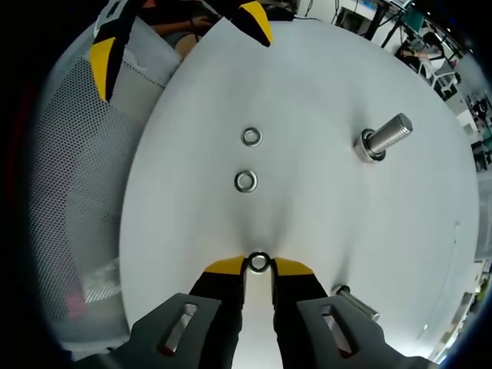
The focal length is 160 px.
1. Please tell me the depth of the small silver washer at (241, 187) as seen from the camera. (Unit: cm)
Looks like 13.5 centimeters.
2. Determine whether the small silver washer at (241, 187) is wider than 3.5 centimeters. Yes or no?
No
